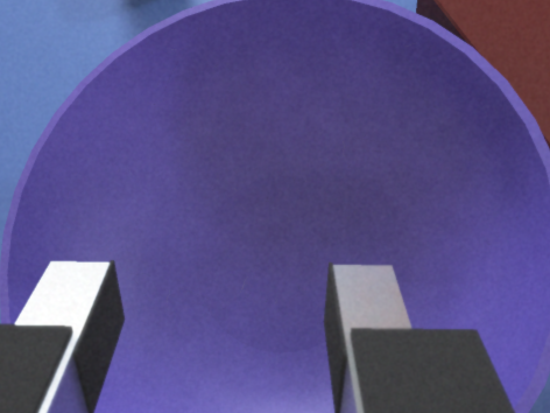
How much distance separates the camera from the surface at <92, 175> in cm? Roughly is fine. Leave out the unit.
19
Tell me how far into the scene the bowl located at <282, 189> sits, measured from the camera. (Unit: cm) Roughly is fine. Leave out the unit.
21
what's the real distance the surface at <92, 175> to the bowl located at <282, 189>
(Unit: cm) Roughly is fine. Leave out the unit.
7
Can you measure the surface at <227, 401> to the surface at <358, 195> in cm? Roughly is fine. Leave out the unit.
9
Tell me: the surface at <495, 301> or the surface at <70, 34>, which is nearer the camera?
surface at <495, 301>
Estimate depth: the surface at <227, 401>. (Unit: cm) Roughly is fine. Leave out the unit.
18
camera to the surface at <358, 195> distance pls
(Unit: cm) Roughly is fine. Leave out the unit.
20
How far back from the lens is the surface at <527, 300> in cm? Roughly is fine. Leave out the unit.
15
